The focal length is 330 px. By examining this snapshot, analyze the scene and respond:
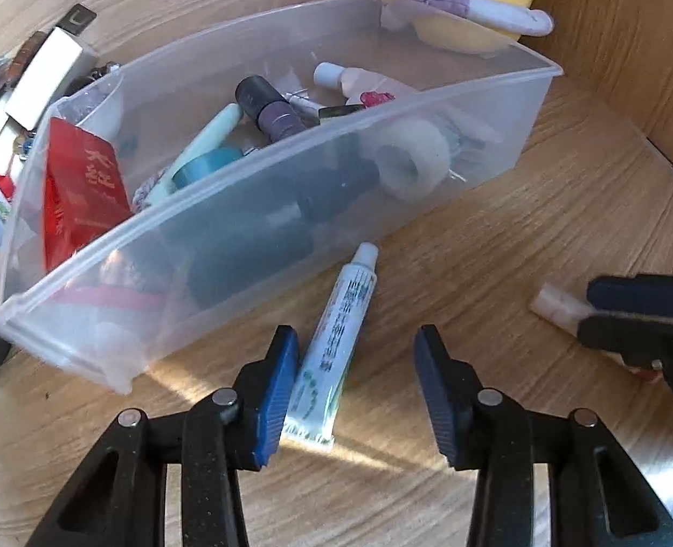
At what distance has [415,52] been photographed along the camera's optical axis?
0.660 ft

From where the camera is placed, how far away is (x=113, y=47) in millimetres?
196

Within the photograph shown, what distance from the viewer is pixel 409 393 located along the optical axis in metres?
0.120

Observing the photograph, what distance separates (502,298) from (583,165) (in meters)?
0.143

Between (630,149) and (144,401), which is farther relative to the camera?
(630,149)

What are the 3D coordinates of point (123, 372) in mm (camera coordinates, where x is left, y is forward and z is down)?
(91, 116, 44)

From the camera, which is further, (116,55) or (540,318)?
(116,55)

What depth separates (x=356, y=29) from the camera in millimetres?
206

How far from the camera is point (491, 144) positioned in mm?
143

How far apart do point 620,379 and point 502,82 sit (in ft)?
0.479

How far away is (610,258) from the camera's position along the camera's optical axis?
0.141 metres

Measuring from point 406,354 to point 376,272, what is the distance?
0.131 feet

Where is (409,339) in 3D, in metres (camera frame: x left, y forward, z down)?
(-0.030, 0.132, 0.027)

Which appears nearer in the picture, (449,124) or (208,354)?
(449,124)

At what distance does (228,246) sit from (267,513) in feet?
0.325

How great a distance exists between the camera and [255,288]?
13.0 centimetres

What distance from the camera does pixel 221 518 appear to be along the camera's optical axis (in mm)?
45

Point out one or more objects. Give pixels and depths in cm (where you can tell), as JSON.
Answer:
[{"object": "white-green tube", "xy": [335, 334], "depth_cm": 12.3}, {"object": "clear plastic bin", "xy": [465, 89]}]
